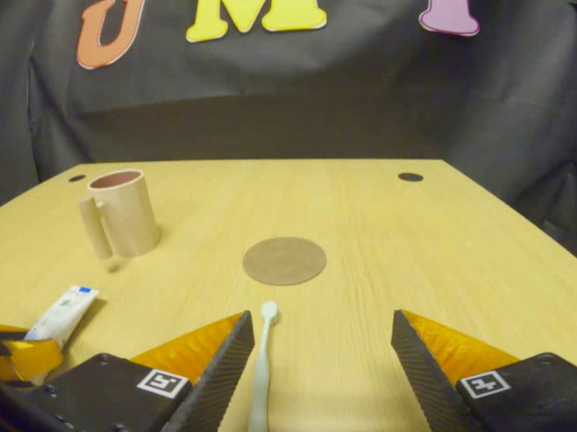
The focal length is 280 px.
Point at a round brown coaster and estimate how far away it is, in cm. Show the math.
Location: (284, 261)
Opposite edges: (242, 261), (326, 261)
Apparent span = 326 - 242 = 84 px
True span ~ 9.0 cm
Depth = focal length * true span / apparent span = 280 * 9.0 / 84 = 30.0 cm
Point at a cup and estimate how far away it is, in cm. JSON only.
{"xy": [122, 213], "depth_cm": 25.6}
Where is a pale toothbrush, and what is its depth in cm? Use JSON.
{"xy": [261, 387], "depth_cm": 14.0}
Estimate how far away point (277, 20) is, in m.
0.564
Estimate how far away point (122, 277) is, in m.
0.237
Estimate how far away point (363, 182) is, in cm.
53.4
